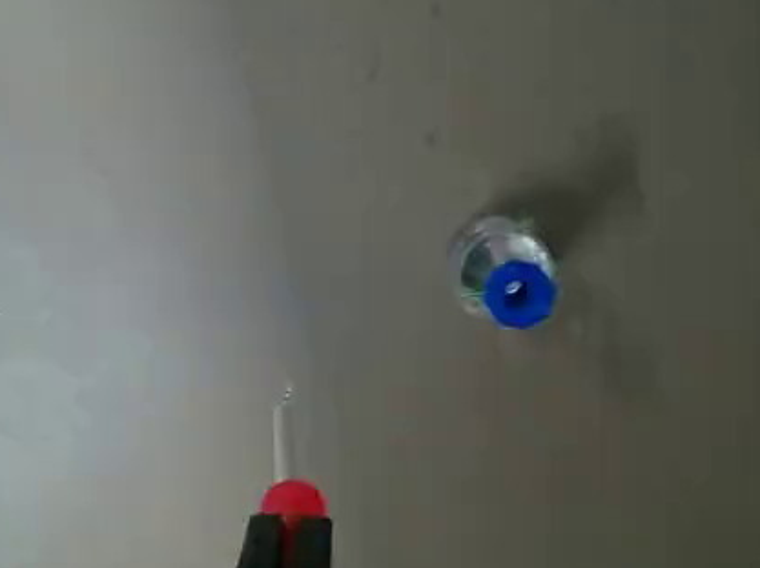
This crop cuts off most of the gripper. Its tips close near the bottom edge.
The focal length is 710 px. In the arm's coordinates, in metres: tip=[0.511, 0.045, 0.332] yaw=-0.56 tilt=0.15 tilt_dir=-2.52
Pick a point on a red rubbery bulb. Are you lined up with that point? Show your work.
Red rubbery bulb: pixel (294, 499)
Going straight down, the gripper lands at: (349, 260)
Offset right in the picture ≈ -0.001 m
Offset up in the picture ≈ 0.006 m (as if seen from straight overhead; perspective puts the point's pixel below the landing spot)
Picture right, in the arm's axes = (cos(yaw), sin(yaw)) = (cos(-0.56), sin(-0.56)) = (0.847, -0.531)
Picture up, in the arm's axes = (-sin(yaw), cos(yaw)) = (0.531, 0.847)
Move = offset right × picture right + offset up × picture up = -0.001 × (0.847, -0.531) + 0.006 × (0.531, 0.847) = (0.002, 0.006) m
Target = tip + move = (0.511, 0.045) + (0.002, 0.006) = (0.513, 0.051) m
Distance to move = √(0.002² + 0.006²) = 0.006 m
Lined up (within 0.02 m)? 0.006 < 0.02, so yes
